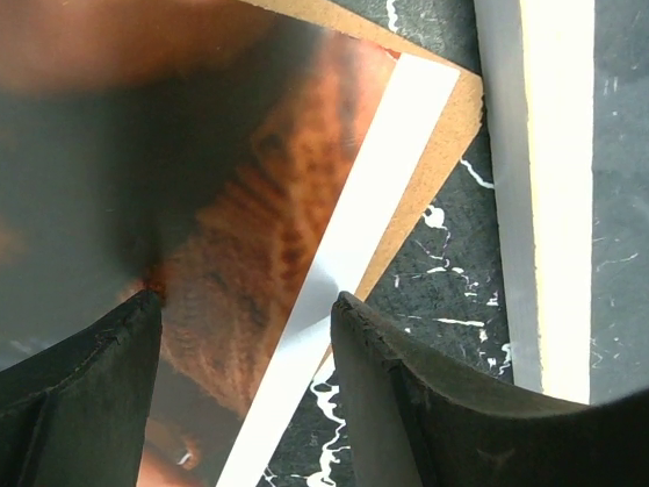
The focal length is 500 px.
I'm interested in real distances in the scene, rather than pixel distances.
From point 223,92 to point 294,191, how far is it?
0.033 meters

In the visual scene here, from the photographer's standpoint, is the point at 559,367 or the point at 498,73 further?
the point at 559,367

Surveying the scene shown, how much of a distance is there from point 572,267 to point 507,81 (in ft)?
0.183

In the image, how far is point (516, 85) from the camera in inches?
4.68

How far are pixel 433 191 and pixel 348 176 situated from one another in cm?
2.5

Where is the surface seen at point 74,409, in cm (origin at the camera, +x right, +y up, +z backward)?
(-3.8, -2.6, -7.2)

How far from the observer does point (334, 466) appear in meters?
0.209

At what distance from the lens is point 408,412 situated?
0.078 meters

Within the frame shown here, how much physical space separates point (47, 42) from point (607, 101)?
143 millimetres

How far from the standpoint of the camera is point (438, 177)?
0.143 meters

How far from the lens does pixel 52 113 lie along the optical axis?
0.112 metres

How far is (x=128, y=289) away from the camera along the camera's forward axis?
5.62 inches

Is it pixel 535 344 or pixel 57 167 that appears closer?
pixel 57 167

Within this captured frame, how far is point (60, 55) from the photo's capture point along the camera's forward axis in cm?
10.6

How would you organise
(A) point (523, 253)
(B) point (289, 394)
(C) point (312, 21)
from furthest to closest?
1. (B) point (289, 394)
2. (A) point (523, 253)
3. (C) point (312, 21)

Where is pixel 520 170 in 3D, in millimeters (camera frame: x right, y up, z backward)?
(48, 18, -132)

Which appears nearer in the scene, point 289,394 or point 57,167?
point 57,167

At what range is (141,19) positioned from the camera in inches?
4.18

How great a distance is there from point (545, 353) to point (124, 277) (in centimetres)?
12.8

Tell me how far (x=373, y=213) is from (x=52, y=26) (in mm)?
93

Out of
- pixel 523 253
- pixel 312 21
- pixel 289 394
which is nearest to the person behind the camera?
pixel 312 21

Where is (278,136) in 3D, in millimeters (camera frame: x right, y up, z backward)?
(-12, 27, -128)

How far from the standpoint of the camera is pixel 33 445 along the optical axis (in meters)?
0.058
